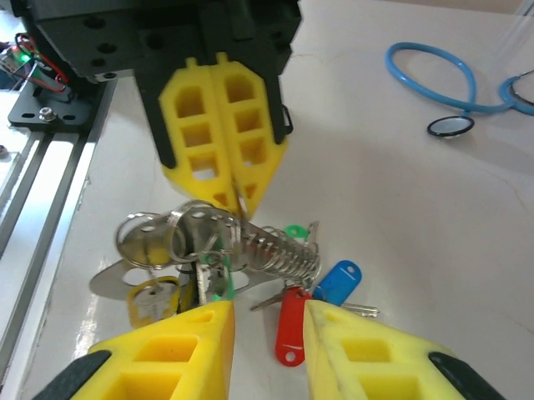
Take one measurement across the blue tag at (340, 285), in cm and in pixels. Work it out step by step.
True size ≈ 2.1 cm
Edges: (327, 274), (350, 293)
Size in pixels = √((350 − 327)² + (293 − 274)²) = 30 px
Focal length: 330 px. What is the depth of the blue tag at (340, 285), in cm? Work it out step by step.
Depth = focal length × true size ÷ size in pixels = 330 × 2.1 ÷ 30 = 23.1 cm
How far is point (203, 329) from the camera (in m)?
0.073
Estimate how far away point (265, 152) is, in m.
0.129
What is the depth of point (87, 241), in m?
0.243
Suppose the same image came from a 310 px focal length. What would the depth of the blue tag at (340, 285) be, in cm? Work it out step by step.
Depth = focal length × true size ÷ size in pixels = 310 × 2.1 ÷ 30 = 21.7 cm
